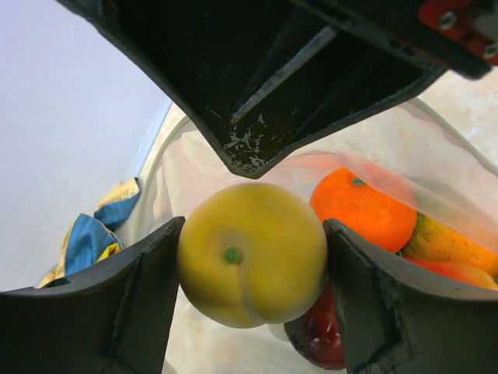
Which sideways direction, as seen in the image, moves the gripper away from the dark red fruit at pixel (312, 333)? left
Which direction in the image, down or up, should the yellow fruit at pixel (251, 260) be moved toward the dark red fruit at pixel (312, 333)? down
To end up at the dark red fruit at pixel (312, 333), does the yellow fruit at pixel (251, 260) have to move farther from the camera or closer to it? farther
